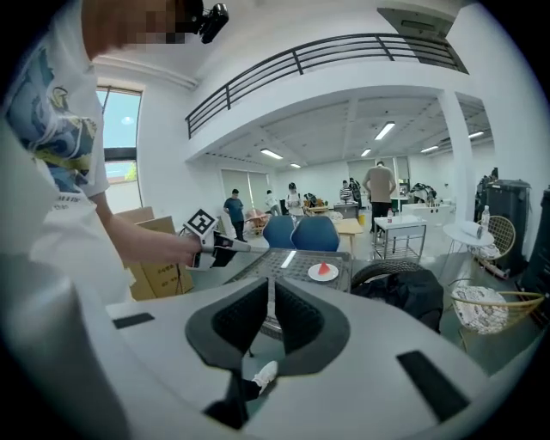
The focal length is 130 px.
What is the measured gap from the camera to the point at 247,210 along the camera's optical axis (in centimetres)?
501.7

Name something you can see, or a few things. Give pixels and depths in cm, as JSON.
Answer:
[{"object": "slice", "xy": [324, 269], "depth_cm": 60.0}]

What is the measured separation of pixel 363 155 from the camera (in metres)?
4.34

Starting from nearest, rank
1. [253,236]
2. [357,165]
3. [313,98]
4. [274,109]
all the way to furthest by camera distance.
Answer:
[313,98], [274,109], [253,236], [357,165]

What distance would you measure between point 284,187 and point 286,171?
0.79m

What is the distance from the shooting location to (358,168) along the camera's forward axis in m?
5.10

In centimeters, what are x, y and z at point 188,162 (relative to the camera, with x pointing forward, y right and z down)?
(287.6, -222.9, -134.7)

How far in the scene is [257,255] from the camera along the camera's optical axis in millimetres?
2552

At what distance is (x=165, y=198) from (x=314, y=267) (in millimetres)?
3242

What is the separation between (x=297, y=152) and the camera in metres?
4.59

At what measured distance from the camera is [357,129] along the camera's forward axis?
2.73 meters

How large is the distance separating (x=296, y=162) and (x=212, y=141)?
12.336ft

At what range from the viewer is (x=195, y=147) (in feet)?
8.30

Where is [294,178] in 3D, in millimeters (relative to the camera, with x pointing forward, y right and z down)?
(5913, 915, -1710)

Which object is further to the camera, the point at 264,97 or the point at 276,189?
the point at 276,189

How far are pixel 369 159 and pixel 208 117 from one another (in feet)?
20.63

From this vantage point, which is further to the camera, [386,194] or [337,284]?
[386,194]

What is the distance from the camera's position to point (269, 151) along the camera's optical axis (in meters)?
3.27
